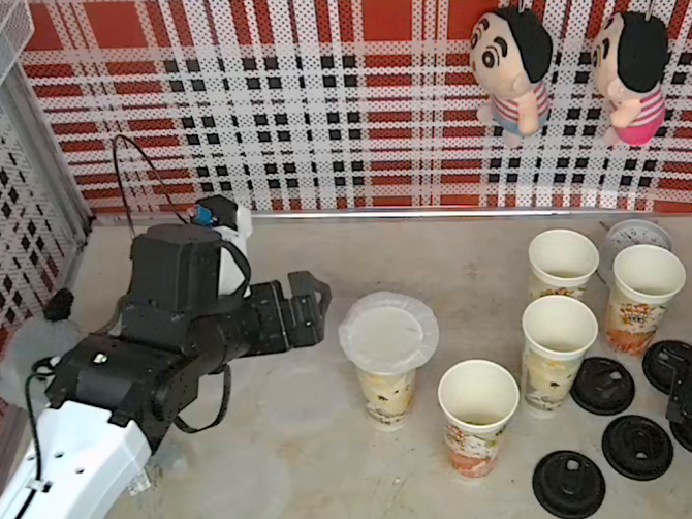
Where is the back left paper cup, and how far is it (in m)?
(560, 258), 0.990 m
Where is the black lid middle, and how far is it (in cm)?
(636, 449), 95.4 cm
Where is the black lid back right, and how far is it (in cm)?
(670, 367), 102.9 cm
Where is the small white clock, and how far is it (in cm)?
(627, 234), 115.5 cm
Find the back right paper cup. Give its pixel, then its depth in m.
(647, 276), 0.978 m
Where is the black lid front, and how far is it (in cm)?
(570, 485), 92.4 cm
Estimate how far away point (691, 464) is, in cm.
95.9
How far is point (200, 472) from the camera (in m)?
0.96
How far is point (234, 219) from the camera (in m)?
0.69
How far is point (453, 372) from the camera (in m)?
0.85
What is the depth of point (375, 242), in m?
1.21
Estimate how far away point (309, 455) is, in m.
0.97
